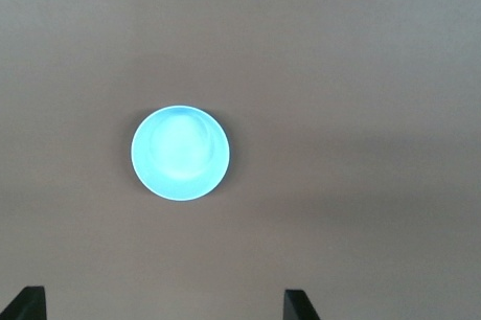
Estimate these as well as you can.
How wide should I open the fingers to get around the blue bowl at (179, 143) in mm?
122 mm
What's the depth to the blue bowl at (179, 143) in mm?
536 mm
